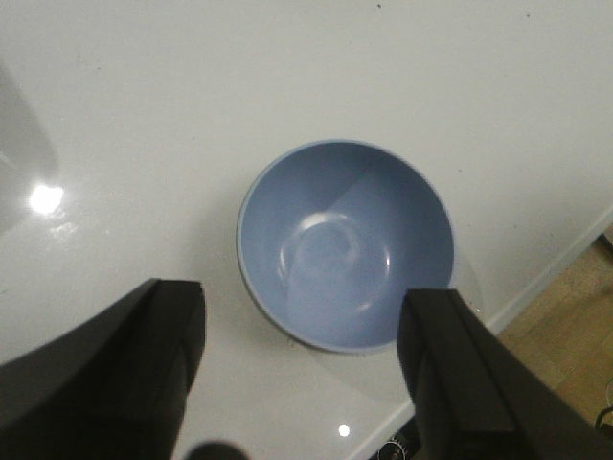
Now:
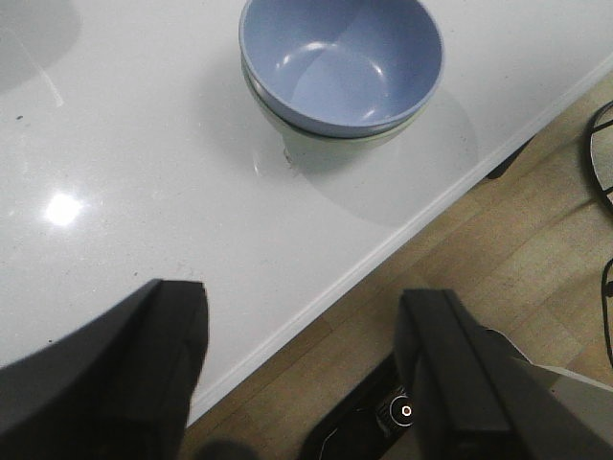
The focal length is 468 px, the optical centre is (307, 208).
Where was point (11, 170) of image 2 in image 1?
out of view
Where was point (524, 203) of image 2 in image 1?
hidden
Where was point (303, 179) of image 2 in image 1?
[303, 349]
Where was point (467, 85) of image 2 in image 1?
[475, 234]
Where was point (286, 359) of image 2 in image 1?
hidden
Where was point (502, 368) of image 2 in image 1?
on the gripper
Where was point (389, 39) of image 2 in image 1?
[396, 203]
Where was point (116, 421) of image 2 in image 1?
on the gripper
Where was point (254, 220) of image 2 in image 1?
[251, 400]
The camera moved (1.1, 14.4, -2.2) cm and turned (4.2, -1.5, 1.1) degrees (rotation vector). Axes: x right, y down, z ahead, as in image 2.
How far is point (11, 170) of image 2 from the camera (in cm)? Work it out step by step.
Same point in image 1: out of view, so can't triangulate
Depth by eye ≈ 33.6 cm
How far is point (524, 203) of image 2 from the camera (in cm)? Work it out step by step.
Same point in image 1: hidden, so can't triangulate
Depth by eye ≈ 122.7 cm
